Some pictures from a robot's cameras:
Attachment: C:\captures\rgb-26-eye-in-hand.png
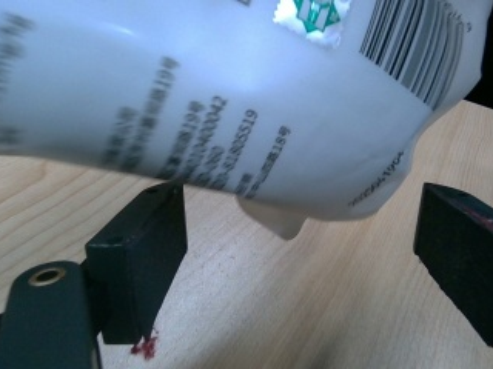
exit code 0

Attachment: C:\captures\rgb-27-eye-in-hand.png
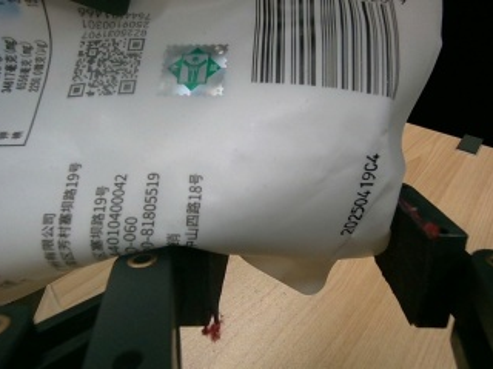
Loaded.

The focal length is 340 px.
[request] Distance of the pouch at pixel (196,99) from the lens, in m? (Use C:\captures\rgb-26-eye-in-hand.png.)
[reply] 0.055 meters
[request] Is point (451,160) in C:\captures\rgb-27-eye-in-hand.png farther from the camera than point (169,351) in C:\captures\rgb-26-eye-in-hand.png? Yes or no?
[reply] Yes
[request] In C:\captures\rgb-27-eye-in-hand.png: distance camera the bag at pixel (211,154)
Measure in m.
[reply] 0.060 meters
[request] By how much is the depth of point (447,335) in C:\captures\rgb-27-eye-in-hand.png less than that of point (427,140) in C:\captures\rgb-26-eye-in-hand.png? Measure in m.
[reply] 0.087 meters
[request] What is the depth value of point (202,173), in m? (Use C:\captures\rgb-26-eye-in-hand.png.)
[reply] 0.061 meters
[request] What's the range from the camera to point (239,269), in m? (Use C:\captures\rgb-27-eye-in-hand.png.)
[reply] 0.215 meters
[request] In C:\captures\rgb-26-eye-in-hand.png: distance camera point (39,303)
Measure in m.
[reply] 0.057 meters
